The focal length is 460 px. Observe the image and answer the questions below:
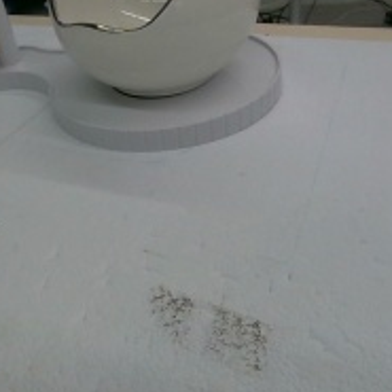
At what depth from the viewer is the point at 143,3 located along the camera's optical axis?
1.100 ft

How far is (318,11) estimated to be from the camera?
2.204 m

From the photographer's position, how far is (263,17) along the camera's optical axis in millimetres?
2032

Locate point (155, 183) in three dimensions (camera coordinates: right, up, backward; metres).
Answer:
(-0.023, 0.007, -0.255)

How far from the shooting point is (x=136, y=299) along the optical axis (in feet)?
0.638

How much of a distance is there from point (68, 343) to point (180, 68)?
0.546 ft

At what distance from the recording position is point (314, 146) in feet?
0.888

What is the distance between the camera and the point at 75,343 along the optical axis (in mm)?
179

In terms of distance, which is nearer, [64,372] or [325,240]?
[64,372]

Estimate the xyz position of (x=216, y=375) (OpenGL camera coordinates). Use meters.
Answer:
(0.007, -0.064, -0.167)

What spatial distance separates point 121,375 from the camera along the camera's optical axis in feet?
0.553

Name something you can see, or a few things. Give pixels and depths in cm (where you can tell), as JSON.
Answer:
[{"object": "white bowl", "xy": [159, 11]}, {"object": "white stand", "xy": [170, 107], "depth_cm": 29.2}]

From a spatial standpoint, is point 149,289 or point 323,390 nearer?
point 323,390

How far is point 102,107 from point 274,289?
0.560ft

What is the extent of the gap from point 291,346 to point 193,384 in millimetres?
39

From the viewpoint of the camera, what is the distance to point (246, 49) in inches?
13.66

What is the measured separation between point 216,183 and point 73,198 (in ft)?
0.260

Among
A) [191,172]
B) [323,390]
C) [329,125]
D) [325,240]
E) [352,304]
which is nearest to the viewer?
[323,390]
